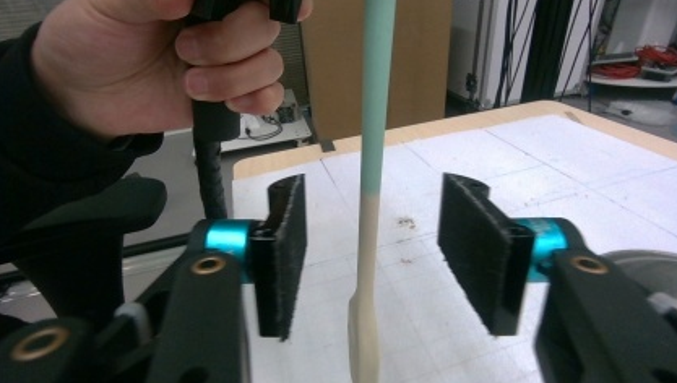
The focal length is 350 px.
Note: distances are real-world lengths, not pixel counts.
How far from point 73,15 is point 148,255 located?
1.315 m

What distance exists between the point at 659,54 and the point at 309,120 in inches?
93.74

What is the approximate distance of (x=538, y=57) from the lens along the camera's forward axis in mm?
1262

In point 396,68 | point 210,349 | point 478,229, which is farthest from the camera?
point 396,68

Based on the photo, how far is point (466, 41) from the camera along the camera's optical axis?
209.5 cm

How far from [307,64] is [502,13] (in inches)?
41.17

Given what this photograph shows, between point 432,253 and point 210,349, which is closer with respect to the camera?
point 210,349

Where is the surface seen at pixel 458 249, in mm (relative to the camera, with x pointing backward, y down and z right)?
(-96, 16, 33)

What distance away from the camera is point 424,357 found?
230 millimetres

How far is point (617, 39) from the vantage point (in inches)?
104.14

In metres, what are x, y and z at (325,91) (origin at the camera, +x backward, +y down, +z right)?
(-1.836, -0.521, -0.067)

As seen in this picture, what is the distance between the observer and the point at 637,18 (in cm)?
250.2

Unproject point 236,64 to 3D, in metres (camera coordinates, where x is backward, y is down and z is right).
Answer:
(-0.165, -0.060, -0.048)

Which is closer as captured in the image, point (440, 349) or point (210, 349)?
point (210, 349)

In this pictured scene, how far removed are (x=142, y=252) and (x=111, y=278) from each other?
103.8 centimetres

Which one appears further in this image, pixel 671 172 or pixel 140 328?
pixel 671 172

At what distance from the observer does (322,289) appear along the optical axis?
11.35 inches

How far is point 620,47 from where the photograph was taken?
2.638m

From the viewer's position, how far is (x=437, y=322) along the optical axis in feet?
0.825

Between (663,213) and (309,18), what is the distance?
1620 mm

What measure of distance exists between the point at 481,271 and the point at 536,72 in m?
1.463

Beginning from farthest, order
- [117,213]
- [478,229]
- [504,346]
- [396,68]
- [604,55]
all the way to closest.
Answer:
1. [604,55]
2. [396,68]
3. [117,213]
4. [504,346]
5. [478,229]

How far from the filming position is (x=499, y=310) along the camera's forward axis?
0.077m
